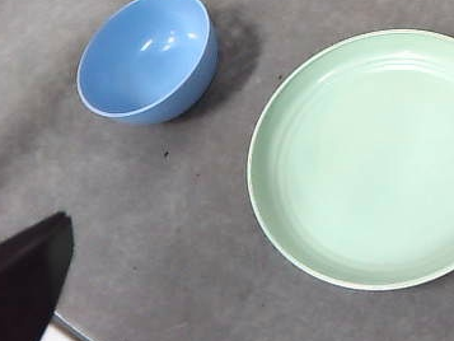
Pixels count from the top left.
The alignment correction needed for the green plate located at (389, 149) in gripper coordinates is 78 mm right and 119 mm down.
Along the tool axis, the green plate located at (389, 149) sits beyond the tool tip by 271 mm.
